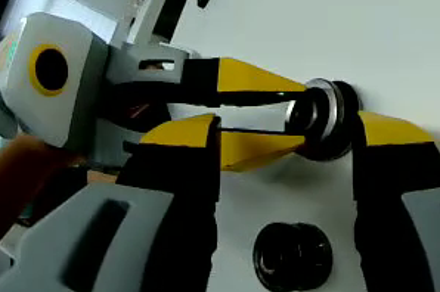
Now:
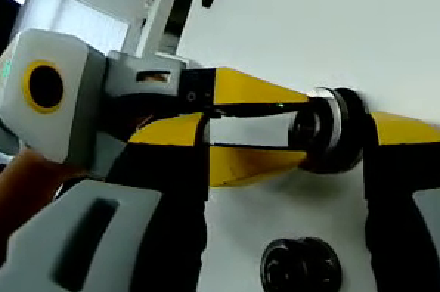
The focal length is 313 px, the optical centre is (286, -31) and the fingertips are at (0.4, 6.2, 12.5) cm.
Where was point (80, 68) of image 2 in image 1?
[84, 54]
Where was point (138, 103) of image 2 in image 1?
[139, 91]
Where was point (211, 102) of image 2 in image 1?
[215, 90]
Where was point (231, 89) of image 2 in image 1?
[234, 77]
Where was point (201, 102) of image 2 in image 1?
[205, 90]
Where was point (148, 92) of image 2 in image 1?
[150, 80]
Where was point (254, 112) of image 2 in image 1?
[254, 102]
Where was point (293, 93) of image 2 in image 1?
[292, 83]
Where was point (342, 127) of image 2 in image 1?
[338, 115]
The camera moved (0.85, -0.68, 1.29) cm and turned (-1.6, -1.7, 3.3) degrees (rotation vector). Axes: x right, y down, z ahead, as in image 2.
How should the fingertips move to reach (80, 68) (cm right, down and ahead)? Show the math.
In image 1: (84, 54)
Lens distortion: too large to triangulate
Depth by eye ≈ 14.3 cm
Right of the camera ≈ -11.7 cm
Down from the camera ≈ 5.6 cm
From the fingertips = (right, down, depth) - fingertips = (-11.7, 5.6, 14.3) - (0.4, 6.2, 12.5) = (-12.1, -0.6, 1.8) cm
Would the fingertips close on that exact spot? no
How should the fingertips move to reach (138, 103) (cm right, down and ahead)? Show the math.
In image 1: (139, 91)
Lens distortion: too large to triangulate
Depth by eye ≈ 15.9 cm
Right of the camera ≈ -8.8 cm
Down from the camera ≈ 8.0 cm
From the fingertips = (right, down, depth) - fingertips = (-8.8, 8.0, 15.9) - (0.4, 6.2, 12.5) = (-9.2, 1.8, 3.4) cm
Would the fingertips close on that exact spot? no
